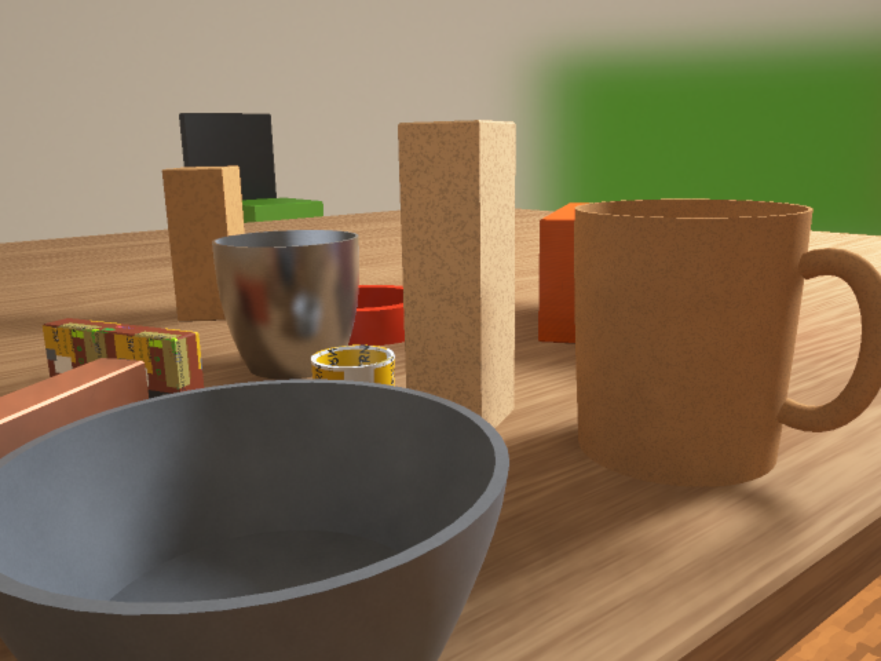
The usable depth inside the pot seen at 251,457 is 5 centimeters.
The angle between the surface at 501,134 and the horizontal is 90 degrees.
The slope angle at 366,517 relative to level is 67 degrees.
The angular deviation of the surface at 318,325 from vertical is 12 degrees.
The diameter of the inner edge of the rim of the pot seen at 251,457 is 12 centimeters.
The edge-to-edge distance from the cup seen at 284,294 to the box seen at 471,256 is 7 centimeters.
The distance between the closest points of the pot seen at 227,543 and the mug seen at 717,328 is 9 centimeters.
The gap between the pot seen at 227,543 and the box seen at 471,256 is 8 centimeters.
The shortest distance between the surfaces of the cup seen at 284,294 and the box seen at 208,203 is 10 centimeters.
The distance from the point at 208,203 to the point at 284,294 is 19 centimeters.
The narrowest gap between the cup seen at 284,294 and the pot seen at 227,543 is 16 centimeters.
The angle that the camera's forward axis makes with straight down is 76 degrees.
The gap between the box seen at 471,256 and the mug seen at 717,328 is 3 centimeters.
